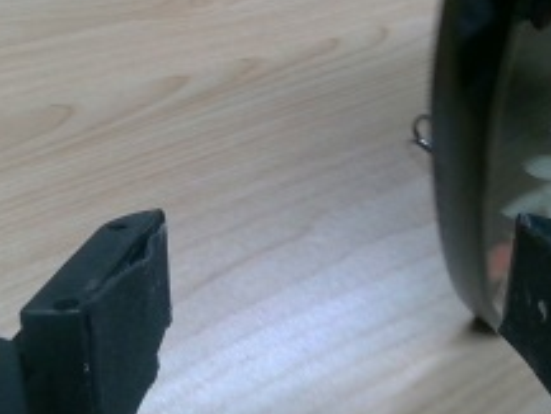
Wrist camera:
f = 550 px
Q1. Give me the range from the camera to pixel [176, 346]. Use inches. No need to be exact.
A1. About 6 in.

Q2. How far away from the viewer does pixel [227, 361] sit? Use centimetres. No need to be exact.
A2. Estimated at 15 cm.

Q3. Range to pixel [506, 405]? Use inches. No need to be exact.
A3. 6 in or so.

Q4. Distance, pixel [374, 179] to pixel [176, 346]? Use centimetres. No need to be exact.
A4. roughly 10 cm

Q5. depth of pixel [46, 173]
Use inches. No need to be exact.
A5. Estimated at 7 in.

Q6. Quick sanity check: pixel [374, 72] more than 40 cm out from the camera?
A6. no

